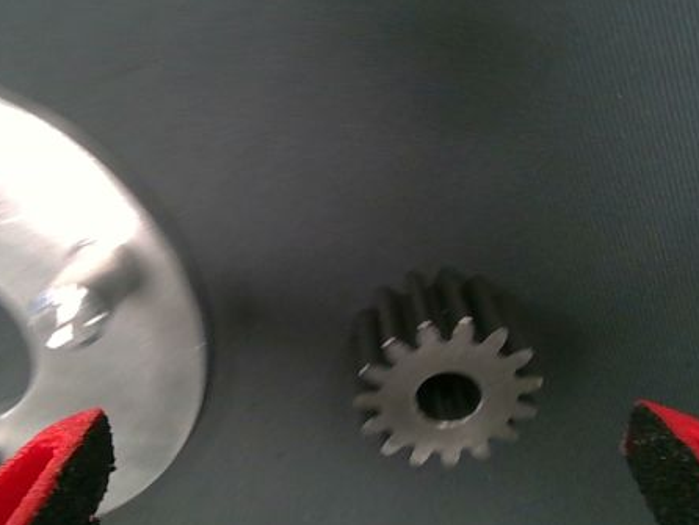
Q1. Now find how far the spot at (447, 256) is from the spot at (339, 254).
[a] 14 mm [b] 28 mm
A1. [b]

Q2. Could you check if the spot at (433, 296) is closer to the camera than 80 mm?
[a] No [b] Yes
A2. [a]

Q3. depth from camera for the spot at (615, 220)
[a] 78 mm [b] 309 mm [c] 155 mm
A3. [c]

